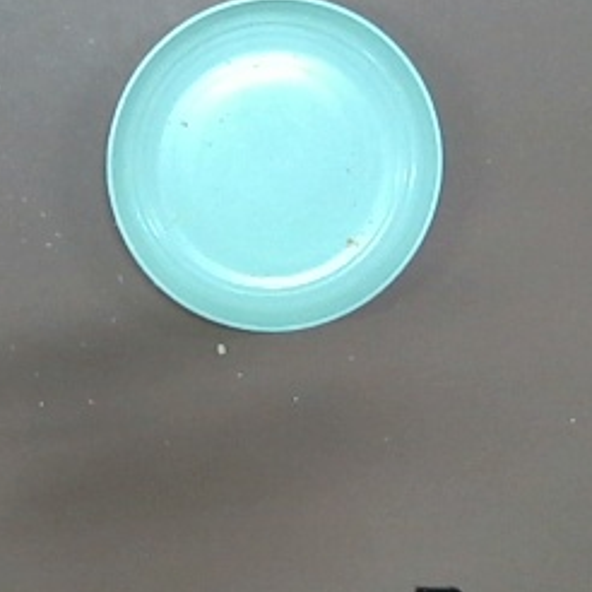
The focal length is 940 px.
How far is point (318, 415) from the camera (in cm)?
59.9
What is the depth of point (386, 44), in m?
0.55
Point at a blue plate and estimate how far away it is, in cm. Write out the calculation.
Position in the image: (275, 148)
Opposite edges: (154, 282), (392, 43)
Apparent span = √((392 - 154)² + (282 - 43)²) = 337 px
Real span ≈ 20.0 cm
Depth = focal length × real span / apparent span = 940 × 20.0 / 337 = 55.8 cm
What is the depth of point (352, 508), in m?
0.61
